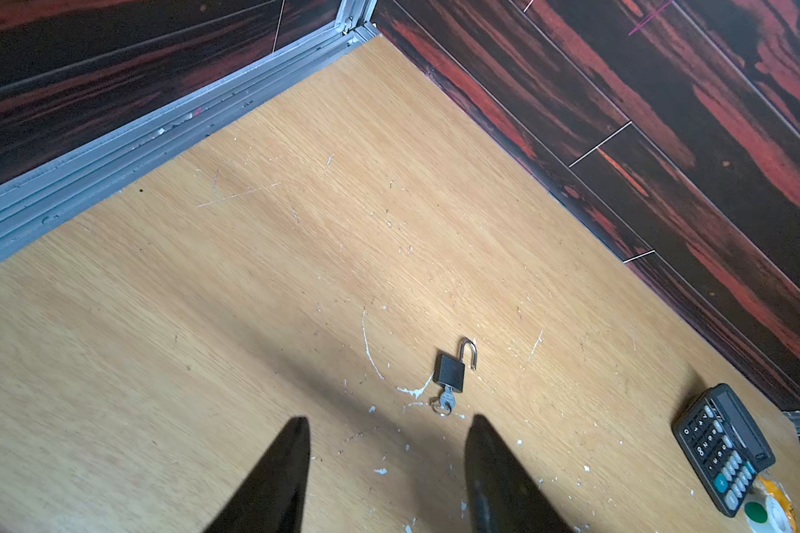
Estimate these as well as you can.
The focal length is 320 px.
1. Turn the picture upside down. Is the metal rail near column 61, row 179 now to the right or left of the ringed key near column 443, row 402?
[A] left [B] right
[B] right
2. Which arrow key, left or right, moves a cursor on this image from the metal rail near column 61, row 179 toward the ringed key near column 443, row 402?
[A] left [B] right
[B] right
